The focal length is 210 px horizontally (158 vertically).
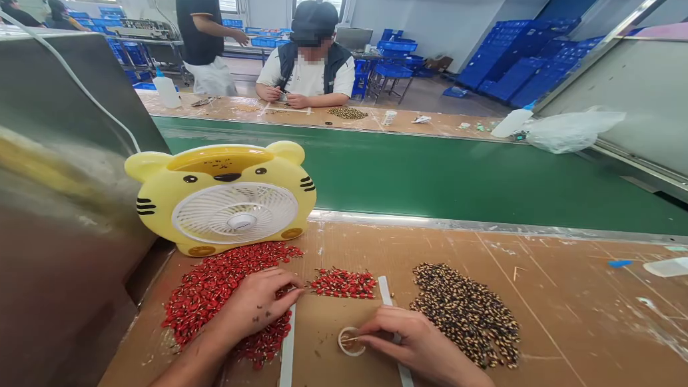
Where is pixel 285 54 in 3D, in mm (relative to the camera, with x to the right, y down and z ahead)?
(-309, -970, 1039)

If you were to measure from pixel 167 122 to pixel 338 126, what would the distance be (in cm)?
76.8

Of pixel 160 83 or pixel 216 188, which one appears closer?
pixel 216 188

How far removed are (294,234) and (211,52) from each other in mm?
1570

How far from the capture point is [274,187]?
0.279 meters

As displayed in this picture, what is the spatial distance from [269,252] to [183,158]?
0.934ft

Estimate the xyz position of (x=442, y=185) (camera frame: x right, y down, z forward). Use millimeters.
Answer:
(587, -70, 1441)

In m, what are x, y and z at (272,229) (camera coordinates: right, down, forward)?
(-0.128, 0.086, 0.355)

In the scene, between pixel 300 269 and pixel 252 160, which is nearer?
pixel 252 160

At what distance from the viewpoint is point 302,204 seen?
341 mm

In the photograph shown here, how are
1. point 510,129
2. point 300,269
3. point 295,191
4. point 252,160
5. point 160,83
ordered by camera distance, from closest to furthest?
point 252,160, point 295,191, point 300,269, point 160,83, point 510,129

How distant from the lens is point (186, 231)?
0.275 m

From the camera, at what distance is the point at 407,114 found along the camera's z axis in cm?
118.7

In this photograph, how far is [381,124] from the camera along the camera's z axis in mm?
1062

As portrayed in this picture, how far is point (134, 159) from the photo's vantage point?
184mm

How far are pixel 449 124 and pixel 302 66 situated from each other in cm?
89.5

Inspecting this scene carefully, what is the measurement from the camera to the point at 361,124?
3.395 ft

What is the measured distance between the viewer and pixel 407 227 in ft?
1.789

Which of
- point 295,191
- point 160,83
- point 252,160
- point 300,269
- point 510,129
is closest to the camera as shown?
point 252,160

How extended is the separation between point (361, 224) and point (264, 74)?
1276 mm

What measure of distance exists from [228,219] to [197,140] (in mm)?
636

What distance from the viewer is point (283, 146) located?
248 millimetres
